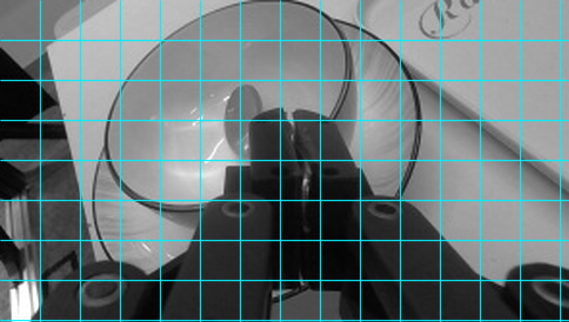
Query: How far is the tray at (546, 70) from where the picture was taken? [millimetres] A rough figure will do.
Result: 219
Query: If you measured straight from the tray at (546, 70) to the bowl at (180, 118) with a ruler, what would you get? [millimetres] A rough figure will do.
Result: 190
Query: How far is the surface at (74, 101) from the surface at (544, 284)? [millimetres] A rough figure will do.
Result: 358
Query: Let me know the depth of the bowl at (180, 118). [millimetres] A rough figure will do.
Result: 221
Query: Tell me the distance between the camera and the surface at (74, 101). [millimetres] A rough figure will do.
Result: 342
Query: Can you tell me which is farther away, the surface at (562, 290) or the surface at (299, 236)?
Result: surface at (299, 236)
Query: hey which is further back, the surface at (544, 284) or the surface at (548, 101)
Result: surface at (548, 101)
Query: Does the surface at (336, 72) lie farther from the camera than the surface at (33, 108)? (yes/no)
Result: no
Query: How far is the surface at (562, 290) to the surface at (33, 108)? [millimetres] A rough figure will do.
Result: 1416
